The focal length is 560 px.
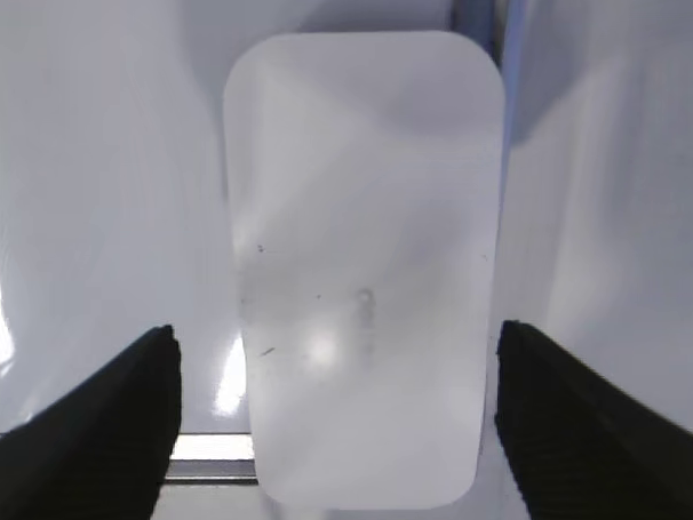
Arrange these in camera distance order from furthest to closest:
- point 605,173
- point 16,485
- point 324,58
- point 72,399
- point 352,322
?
point 605,173
point 352,322
point 324,58
point 72,399
point 16,485

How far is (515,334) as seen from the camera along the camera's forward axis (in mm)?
110

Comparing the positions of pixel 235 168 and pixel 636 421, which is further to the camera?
pixel 235 168

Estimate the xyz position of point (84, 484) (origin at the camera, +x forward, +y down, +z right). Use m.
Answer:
(0.079, 0.031, -0.036)

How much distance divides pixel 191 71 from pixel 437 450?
0.124m

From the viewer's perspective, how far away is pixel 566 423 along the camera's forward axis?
0.089 m

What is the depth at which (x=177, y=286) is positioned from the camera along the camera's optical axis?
0.174 metres

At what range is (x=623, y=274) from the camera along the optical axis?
7.17 inches

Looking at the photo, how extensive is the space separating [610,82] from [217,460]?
172 millimetres

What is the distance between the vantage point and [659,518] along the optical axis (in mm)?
64

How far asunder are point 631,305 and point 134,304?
0.525 feet

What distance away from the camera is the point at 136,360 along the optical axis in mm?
100

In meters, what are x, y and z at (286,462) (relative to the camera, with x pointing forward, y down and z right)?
(0.160, 0.057, -0.017)

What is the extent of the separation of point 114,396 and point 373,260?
68 millimetres

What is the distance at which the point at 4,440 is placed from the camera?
79 millimetres

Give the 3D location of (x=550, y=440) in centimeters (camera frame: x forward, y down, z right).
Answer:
(9.5, 3.0, 3.4)

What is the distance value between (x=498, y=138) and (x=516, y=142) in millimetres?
37

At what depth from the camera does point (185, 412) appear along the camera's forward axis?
0.193 m

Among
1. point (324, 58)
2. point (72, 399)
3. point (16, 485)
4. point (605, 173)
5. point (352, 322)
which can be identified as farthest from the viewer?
point (605, 173)

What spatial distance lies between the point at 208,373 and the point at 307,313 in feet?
0.204

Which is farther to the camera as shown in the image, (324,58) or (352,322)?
(352,322)

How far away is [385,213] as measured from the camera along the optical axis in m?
0.134

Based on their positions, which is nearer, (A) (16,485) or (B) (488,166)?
(A) (16,485)
